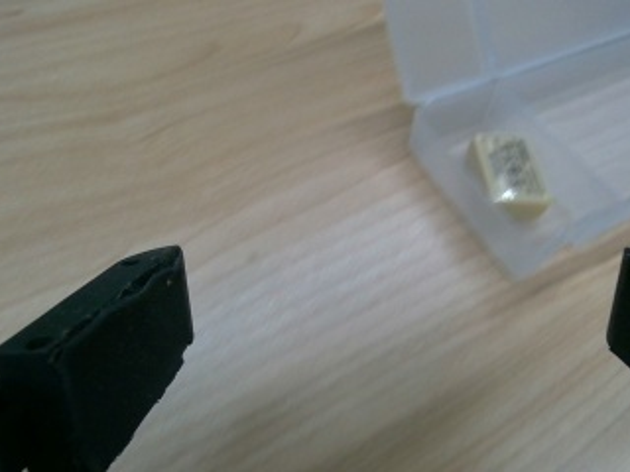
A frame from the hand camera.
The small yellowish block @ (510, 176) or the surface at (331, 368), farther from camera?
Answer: The small yellowish block @ (510, 176) is deeper.
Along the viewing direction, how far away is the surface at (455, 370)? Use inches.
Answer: The depth is 5.0 in.
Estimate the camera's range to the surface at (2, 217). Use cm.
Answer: Depth: 15.5 cm.
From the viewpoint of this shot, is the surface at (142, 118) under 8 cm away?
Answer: No
